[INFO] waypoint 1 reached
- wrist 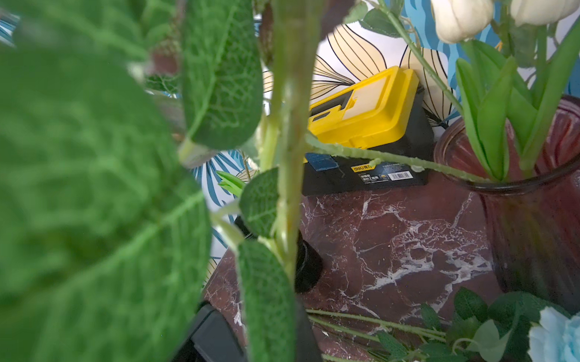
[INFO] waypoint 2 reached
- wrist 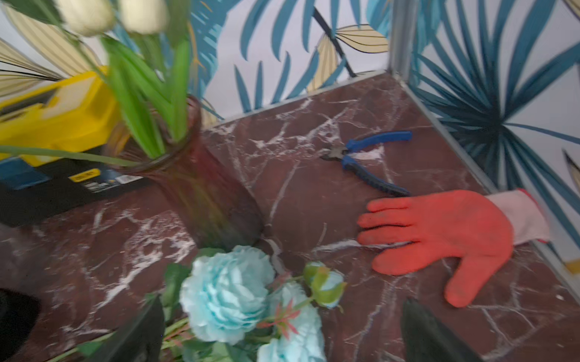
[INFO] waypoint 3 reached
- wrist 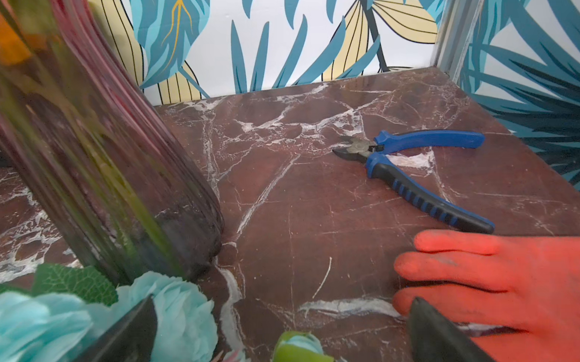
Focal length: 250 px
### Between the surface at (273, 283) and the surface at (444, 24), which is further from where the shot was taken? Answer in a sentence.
As for the surface at (444, 24) and the surface at (273, 283), the farther away is the surface at (444, 24).

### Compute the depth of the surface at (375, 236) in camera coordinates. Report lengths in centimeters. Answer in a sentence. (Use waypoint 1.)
From where the picture was taken, the surface at (375, 236) is about 50.1 centimetres away.

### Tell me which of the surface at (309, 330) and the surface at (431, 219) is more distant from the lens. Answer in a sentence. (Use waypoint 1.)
Between the surface at (309, 330) and the surface at (431, 219), the object deeper in the scene is the surface at (431, 219).

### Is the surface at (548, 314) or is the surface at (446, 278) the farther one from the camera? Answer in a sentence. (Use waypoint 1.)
Of the surface at (548, 314) and the surface at (446, 278), the camera is farther from the surface at (446, 278).

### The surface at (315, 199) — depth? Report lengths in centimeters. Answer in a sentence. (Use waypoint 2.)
The z-distance from the camera to the surface at (315, 199) is 41.1 centimetres.

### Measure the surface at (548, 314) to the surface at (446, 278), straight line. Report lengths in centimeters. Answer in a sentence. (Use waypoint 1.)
The distance of the surface at (548, 314) from the surface at (446, 278) is about 19.7 centimetres.

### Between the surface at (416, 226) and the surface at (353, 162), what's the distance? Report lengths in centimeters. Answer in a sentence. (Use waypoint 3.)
The segment joining the surface at (416, 226) and the surface at (353, 162) has a length of 9.0 centimetres.

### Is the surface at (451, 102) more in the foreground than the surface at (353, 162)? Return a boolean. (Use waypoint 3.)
false

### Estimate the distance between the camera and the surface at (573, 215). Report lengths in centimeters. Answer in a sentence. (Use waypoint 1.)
Relative to the camera, the surface at (573, 215) sits at a depth of 20.8 centimetres.

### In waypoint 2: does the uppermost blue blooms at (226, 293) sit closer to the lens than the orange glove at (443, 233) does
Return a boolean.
true

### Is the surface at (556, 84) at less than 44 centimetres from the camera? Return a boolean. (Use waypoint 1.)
true

